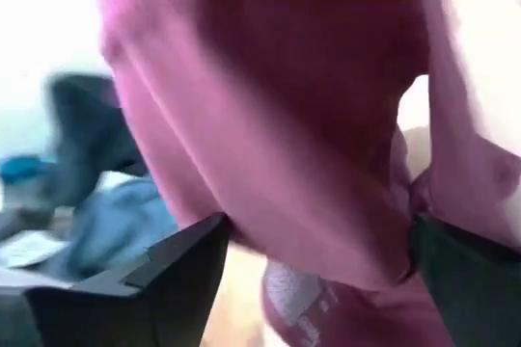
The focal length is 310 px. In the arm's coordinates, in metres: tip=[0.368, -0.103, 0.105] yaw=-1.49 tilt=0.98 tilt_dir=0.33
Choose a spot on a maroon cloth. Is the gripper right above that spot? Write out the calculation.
Maroon cloth: pixel (309, 212)
Going straight down, the gripper lands at: (321, 230)
Error right in the picture ≈ 0.000 m
Error up in the picture ≈ 0.001 m
Picture right, in the arm's axes = (cos(yaw), sin(yaw)) = (cos(-1.49), sin(-1.49)) = (0.081, -0.997)
Picture up, in the arm's axes = (-sin(yaw), cos(yaw)) = (0.997, 0.081)
Move = error right × picture right + error up × picture up = 0.000 × (0.081, -0.997) + 0.001 × (0.997, 0.081) = (0.001, 0.000) m
Target = tip + move = (0.368, -0.103) + (0.001, 0.000) = (0.369, -0.103) m
Length of the move = √(0.001² + 0.000²) = 0.001 m
Lined up (within 0.02 m)? 0.001 < 0.02, so yes
